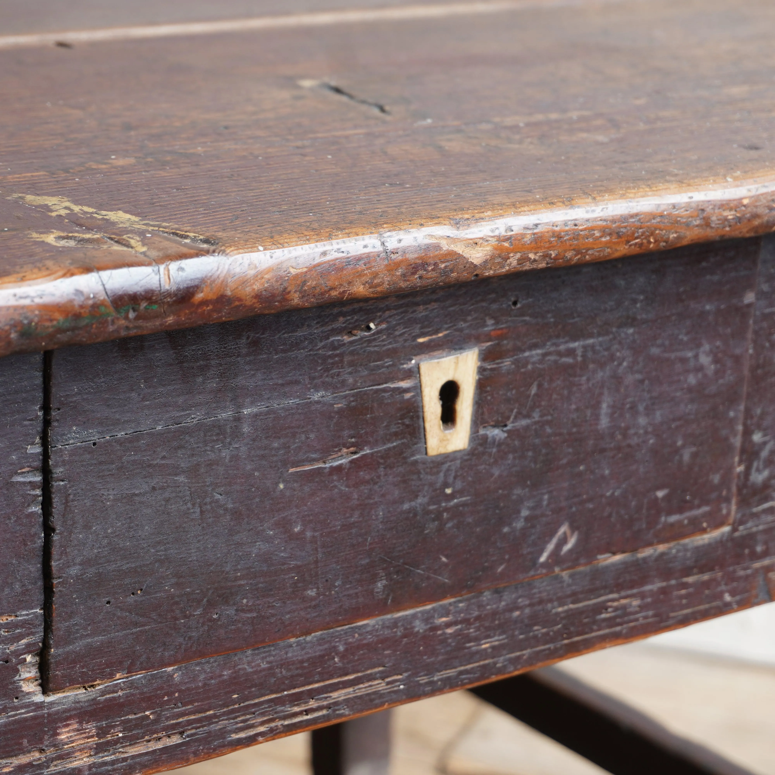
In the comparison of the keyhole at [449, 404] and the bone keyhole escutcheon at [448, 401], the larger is the bone keyhole escutcheon.
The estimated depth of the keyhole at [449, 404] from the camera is 62.7 centimetres.
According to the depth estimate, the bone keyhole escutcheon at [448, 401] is 62.7 centimetres from the camera.
